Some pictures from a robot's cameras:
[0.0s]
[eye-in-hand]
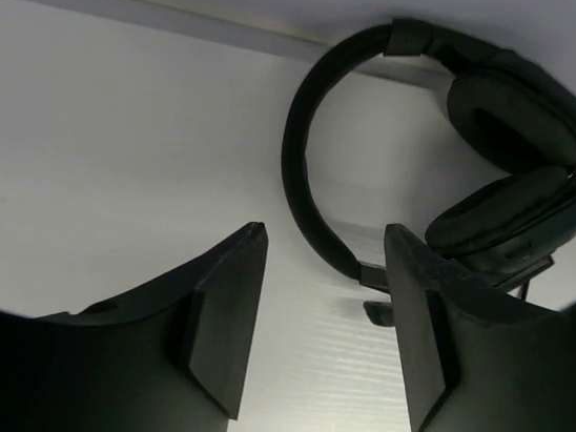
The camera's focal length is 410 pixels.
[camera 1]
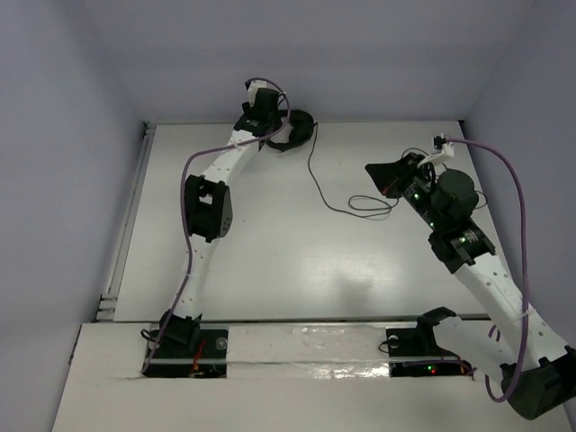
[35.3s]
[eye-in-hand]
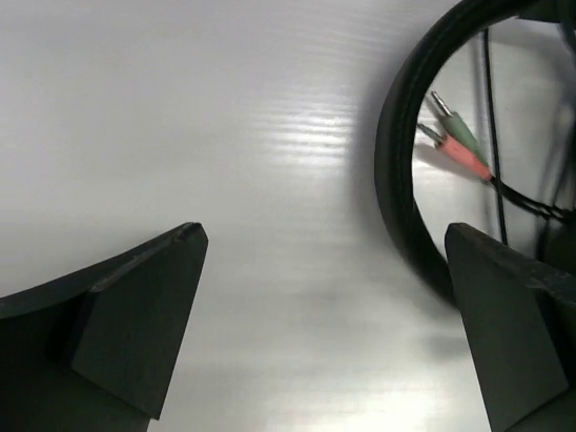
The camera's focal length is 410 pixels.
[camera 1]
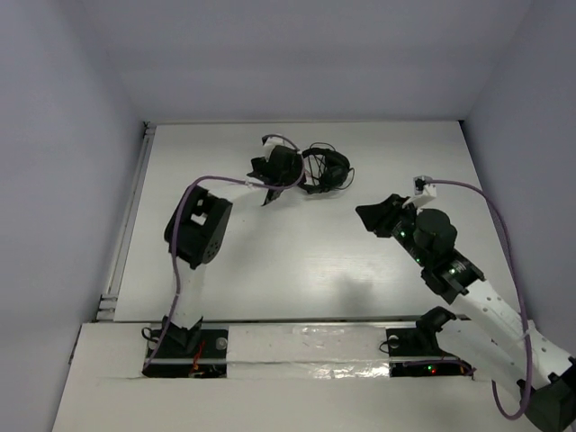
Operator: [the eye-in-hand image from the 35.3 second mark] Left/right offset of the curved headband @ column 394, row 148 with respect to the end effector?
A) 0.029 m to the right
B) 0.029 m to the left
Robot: A
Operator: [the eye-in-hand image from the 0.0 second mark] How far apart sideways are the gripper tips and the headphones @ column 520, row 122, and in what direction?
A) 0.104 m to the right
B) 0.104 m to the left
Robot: A
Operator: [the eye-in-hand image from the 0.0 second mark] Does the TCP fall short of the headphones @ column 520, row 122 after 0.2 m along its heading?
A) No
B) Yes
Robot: A
